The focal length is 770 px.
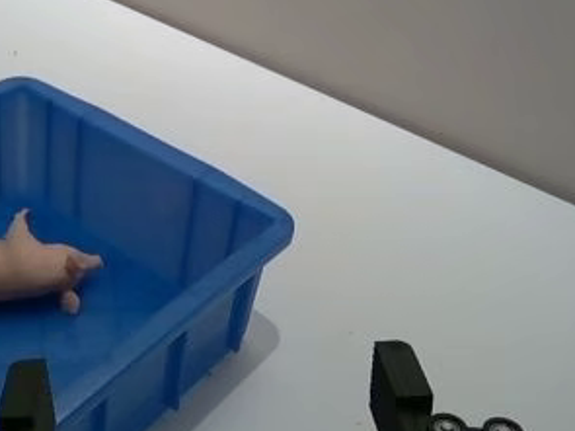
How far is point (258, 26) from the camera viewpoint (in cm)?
62.9

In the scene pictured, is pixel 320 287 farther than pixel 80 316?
Yes

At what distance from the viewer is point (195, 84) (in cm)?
57.9

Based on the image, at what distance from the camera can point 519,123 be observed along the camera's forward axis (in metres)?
0.56

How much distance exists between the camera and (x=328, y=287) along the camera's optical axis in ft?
1.40

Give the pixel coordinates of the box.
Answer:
[156, 295]

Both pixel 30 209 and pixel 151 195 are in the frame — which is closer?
pixel 151 195

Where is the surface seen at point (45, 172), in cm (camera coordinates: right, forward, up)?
(-13.4, 41.2, 2.4)

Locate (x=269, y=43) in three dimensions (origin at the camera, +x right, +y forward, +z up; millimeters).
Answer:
(-15, 631, 142)

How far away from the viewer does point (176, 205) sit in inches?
14.63

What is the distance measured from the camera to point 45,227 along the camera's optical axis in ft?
1.34

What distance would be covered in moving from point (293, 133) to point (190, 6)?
0.18 metres

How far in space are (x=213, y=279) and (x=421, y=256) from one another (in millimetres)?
196

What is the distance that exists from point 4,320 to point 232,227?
0.380 ft

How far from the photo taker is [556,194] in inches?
22.41

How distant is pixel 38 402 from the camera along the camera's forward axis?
15.5 cm

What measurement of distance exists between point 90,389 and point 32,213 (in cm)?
19.0

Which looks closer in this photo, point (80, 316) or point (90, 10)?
point (80, 316)
